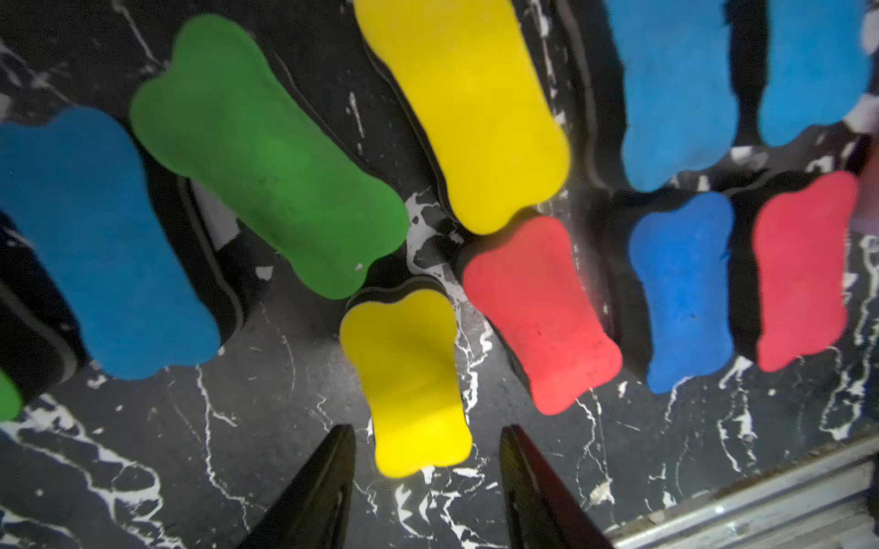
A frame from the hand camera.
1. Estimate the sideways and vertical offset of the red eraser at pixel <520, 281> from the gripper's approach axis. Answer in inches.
1.1 in to the right, 1.5 in up.
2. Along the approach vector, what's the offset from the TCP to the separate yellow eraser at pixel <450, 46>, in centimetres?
3.4 cm.
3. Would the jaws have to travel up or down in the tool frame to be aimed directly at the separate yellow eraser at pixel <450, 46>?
Up.
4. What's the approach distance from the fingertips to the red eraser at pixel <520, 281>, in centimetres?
2.5 cm.
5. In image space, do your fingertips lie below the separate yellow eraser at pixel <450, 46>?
Yes.
